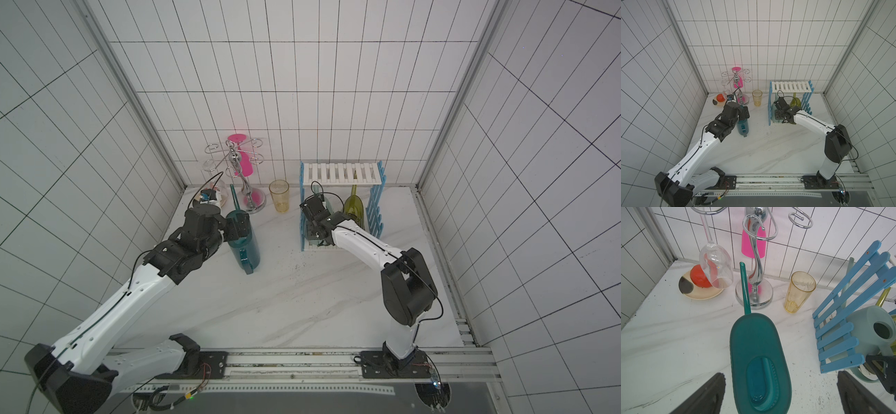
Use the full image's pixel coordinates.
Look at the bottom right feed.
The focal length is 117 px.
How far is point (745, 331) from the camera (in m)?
0.205
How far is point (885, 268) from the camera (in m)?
0.223
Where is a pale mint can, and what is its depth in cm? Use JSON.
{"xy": [866, 328], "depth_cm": 26.6}
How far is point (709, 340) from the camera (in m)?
0.352
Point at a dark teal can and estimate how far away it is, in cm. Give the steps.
Position in the image: (758, 349)
Opposite edges: (729, 342), (779, 337)
Size in the image = √((779 - 729)² + (342 - 337)²) = 50 px
Actual size ≈ 8.6 cm
Depth = focal length · actual size / size in the image = 117 · 8.6 / 50 = 20.1 cm
